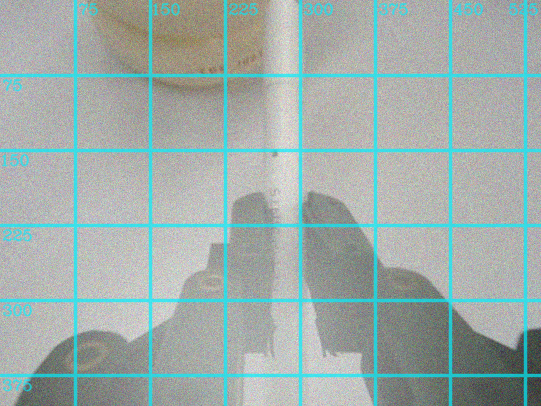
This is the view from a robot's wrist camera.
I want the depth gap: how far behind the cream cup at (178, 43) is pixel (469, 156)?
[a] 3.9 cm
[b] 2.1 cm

a

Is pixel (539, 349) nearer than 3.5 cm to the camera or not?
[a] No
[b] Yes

a

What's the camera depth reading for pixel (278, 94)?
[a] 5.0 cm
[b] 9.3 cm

b

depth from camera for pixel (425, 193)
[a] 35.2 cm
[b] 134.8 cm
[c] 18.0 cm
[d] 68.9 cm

c

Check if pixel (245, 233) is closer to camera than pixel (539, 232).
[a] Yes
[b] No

a

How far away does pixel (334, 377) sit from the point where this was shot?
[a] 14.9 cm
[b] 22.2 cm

a

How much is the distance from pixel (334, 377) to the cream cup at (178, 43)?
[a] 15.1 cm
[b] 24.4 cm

a

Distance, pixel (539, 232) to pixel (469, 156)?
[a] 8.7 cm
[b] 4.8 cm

b

